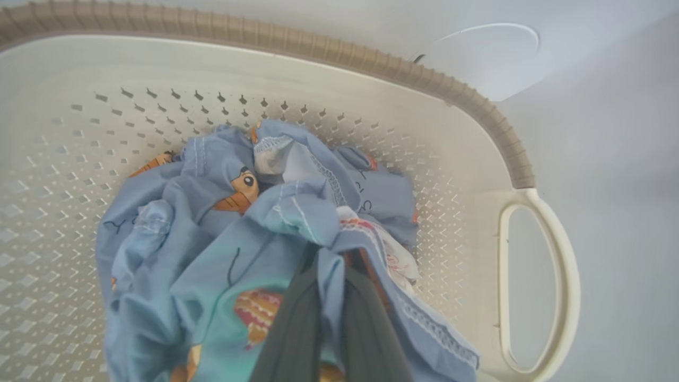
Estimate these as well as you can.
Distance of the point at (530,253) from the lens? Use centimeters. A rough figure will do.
~33 cm.
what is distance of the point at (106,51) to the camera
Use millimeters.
~115 mm.
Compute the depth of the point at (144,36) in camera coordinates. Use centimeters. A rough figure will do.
~11 cm.
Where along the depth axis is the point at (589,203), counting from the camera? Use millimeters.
~371 mm.
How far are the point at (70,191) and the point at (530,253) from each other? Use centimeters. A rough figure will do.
~45 cm.
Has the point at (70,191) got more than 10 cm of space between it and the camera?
Yes.
